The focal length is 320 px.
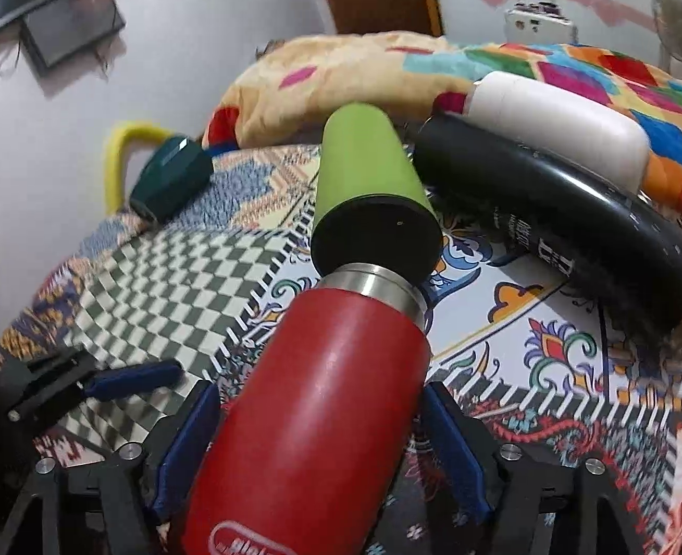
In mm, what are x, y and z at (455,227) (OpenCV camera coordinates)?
(77, -35, 206)

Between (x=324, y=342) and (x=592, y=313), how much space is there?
156 mm

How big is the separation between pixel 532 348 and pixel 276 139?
23.19 inches

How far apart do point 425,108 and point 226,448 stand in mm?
504

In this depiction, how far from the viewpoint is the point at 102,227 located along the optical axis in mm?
522

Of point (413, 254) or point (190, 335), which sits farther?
point (190, 335)

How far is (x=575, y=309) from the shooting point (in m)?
0.146

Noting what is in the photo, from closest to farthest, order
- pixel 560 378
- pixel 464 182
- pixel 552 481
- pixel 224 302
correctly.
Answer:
1. pixel 552 481
2. pixel 560 378
3. pixel 464 182
4. pixel 224 302

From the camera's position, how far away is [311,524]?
2.66 inches

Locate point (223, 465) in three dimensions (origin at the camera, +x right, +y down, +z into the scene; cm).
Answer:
(-3.4, 5.4, 7.8)

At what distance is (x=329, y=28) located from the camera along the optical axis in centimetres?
218.4

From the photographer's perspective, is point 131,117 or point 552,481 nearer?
point 552,481

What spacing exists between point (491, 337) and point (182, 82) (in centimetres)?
166.3

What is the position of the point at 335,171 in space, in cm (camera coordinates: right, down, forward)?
(-0.2, -5.7, 16.7)

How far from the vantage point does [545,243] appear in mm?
146

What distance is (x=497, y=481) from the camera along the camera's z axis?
0.194ft

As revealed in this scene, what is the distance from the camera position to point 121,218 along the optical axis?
530 millimetres

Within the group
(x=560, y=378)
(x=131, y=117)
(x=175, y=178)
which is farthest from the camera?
(x=131, y=117)

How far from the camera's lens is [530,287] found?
6.42 inches

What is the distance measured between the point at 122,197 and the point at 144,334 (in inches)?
47.98

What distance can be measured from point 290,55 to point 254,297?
756 mm

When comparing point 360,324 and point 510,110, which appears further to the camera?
point 510,110

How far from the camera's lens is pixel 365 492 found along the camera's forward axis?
81 mm
